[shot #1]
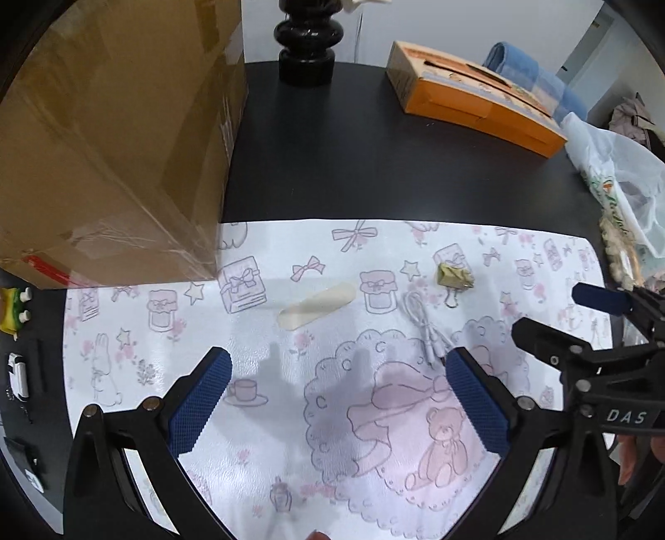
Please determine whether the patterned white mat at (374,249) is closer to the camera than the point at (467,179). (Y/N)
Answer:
Y
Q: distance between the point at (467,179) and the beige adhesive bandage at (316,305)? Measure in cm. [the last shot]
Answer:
Around 22.9 centimetres, point to point.
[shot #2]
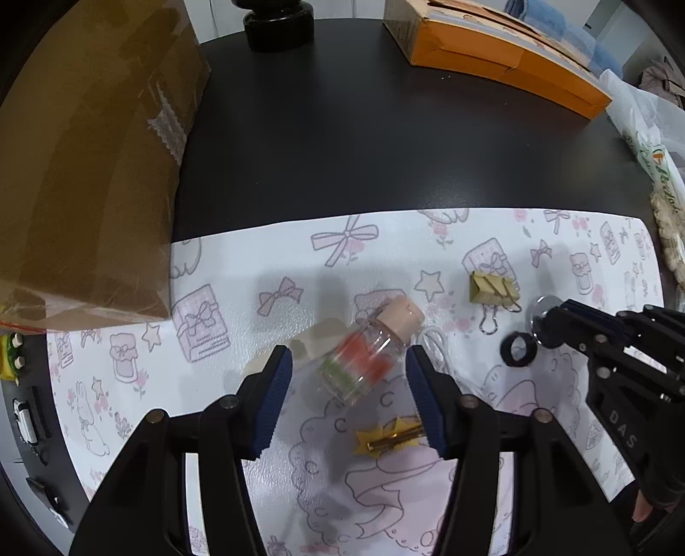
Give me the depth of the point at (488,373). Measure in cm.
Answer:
It's roughly 14.1 centimetres from the lens.
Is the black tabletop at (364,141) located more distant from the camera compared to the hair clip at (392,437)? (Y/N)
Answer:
Y
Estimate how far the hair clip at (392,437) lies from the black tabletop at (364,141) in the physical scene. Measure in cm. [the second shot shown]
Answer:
I get 19.3 centimetres.
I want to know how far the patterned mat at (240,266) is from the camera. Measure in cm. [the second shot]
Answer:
About 14.8 centimetres from the camera.
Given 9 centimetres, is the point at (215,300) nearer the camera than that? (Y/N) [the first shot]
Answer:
N
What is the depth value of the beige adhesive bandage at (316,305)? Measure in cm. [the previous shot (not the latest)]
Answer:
It's about 19.5 centimetres away.
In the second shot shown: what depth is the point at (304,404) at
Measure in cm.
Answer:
Its depth is about 13.5 centimetres.
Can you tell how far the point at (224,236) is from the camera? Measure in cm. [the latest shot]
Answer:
I'd estimate 15.2 centimetres.
